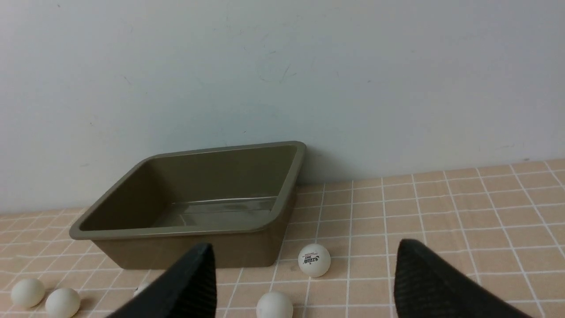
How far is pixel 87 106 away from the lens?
0.691 m

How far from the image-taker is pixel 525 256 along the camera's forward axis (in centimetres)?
45.7

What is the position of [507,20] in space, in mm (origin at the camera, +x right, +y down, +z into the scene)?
(283, -190, 527)

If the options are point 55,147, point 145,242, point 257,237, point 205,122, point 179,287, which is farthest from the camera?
point 55,147

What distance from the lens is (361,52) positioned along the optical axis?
577mm

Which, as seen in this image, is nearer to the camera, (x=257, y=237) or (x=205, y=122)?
(x=257, y=237)

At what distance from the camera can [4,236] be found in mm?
790

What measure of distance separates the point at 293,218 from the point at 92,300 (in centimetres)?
30.7

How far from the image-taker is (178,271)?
96 mm

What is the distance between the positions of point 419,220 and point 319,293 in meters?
0.181

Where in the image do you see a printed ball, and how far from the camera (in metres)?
[314,260], 0.481 metres

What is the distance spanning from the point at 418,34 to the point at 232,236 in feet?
1.214

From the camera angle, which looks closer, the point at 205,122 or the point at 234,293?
the point at 234,293

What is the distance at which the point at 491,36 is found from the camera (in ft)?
1.771

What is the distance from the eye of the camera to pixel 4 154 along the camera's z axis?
77.8 cm

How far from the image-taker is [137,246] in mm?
548

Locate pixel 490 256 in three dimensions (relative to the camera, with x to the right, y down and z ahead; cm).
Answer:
(23.3, 10.5, 47.0)

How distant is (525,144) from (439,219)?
19.7 centimetres
